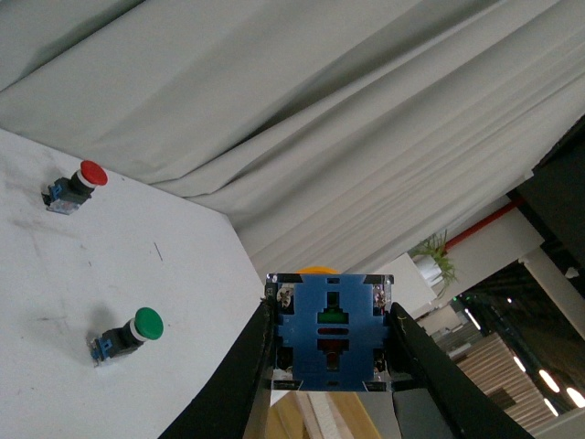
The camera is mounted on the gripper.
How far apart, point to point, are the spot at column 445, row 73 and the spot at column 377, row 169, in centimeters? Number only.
28.6
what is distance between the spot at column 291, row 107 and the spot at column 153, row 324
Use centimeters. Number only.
47.0
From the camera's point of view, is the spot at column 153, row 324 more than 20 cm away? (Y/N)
Y
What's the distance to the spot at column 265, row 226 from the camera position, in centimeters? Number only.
102.5
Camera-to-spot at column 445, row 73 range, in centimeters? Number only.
75.9
